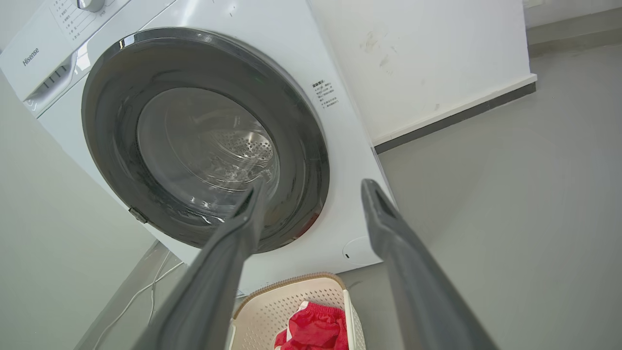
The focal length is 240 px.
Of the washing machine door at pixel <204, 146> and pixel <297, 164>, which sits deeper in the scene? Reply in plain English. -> In terms of distance to the camera, between the washing machine door at pixel <204, 146> and pixel <297, 164> the larger belongs to the washing machine door at pixel <204, 146>.
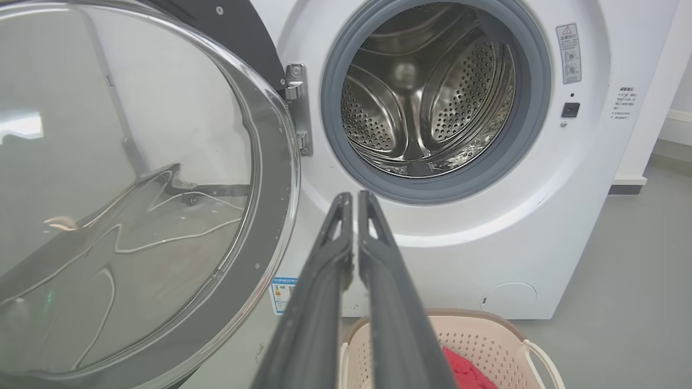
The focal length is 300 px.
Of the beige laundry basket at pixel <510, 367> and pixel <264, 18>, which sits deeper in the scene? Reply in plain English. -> In terms of distance to the camera, between the beige laundry basket at pixel <510, 367> and pixel <264, 18> the larger belongs to the beige laundry basket at pixel <510, 367>.
